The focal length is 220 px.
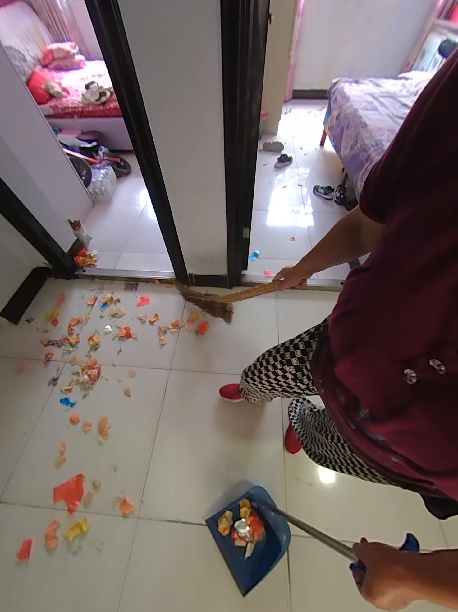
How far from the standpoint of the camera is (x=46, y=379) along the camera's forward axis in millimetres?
1214

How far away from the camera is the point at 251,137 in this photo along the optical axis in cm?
100.1

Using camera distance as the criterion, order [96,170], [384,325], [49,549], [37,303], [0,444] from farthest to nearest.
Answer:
[96,170]
[37,303]
[0,444]
[49,549]
[384,325]

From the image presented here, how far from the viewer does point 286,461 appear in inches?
39.40

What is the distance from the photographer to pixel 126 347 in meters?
1.327

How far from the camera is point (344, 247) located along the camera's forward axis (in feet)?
1.491

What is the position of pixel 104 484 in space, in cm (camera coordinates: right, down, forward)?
(-55.3, 78.9, 96.5)

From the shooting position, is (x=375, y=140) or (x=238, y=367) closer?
(x=238, y=367)

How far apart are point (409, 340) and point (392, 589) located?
1.301ft

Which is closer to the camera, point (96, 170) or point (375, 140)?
point (375, 140)

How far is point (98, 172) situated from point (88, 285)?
1260mm

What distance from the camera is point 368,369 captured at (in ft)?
0.754

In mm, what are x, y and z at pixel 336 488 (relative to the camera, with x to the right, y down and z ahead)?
(452, 770, 920)

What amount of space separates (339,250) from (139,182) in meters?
2.489

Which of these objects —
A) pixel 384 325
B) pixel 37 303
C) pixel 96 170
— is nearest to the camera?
pixel 384 325

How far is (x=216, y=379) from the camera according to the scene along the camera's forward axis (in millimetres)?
1211

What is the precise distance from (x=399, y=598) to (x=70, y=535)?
3.821ft

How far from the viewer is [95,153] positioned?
2.186m

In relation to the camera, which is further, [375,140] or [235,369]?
[375,140]

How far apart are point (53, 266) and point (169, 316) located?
3.003ft

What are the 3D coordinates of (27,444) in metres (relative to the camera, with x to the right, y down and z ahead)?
(-0.982, 0.677, 1.063)

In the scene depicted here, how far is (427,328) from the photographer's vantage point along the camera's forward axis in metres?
0.185

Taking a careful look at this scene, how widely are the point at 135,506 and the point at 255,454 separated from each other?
553 mm
